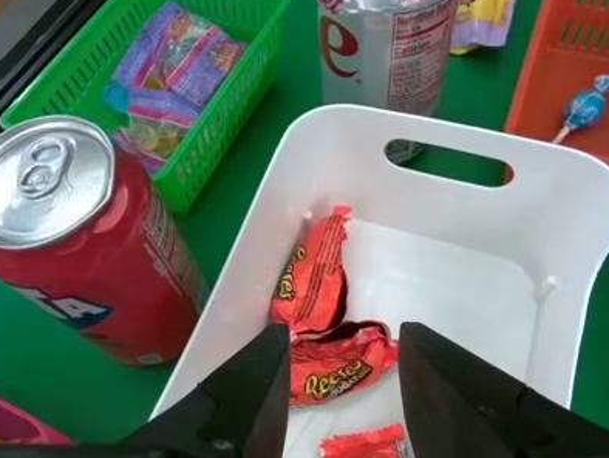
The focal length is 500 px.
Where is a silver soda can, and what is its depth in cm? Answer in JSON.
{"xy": [385, 16], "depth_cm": 20.8}
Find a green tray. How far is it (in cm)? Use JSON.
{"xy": [243, 8], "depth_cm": 31.6}
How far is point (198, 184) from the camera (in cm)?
29.4
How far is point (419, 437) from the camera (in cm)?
8.9
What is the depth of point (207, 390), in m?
0.073
